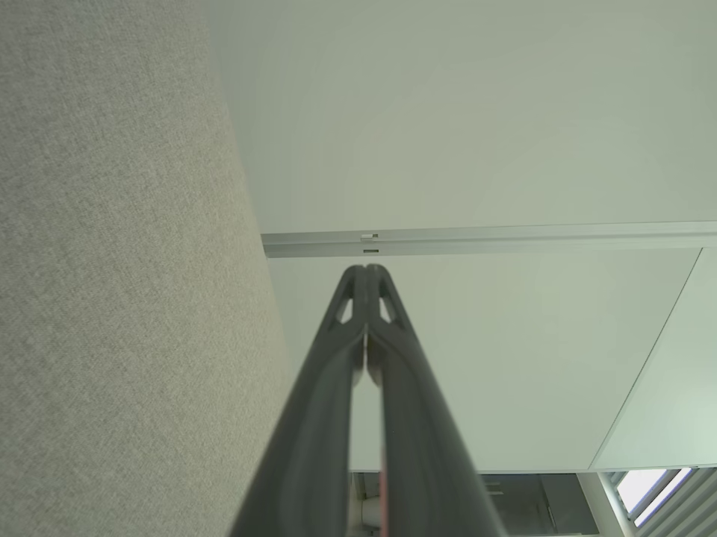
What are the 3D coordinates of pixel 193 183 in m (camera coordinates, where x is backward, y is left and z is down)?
(-0.264, 0.121, -0.063)

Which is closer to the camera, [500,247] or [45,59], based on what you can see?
[45,59]

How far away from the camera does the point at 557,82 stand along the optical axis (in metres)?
0.585

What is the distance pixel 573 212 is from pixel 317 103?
20.91 inches

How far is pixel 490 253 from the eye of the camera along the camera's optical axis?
2.548ft

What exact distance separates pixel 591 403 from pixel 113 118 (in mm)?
1190

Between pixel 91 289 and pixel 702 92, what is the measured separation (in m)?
0.852

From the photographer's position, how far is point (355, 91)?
62.6 centimetres

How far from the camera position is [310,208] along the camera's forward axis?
760 mm

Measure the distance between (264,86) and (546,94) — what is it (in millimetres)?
484

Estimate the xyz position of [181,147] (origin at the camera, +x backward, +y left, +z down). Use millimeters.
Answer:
(-246, 123, -84)

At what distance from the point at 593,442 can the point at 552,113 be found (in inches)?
38.52

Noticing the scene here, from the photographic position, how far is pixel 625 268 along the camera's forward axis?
0.762 meters

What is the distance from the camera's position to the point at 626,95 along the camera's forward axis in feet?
1.918

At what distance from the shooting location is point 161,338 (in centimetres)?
22.2

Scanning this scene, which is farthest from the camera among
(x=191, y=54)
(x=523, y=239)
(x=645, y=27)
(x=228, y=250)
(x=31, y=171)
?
(x=523, y=239)

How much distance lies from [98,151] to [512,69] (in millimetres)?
618

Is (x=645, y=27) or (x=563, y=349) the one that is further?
(x=563, y=349)

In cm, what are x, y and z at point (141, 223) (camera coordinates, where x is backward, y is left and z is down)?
(-20.3, 12.3, -2.6)

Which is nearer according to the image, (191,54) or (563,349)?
(191,54)

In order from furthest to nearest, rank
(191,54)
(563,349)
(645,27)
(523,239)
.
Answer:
1. (563,349)
2. (523,239)
3. (645,27)
4. (191,54)

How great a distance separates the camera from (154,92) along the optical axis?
216 mm

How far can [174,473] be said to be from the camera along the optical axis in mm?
234
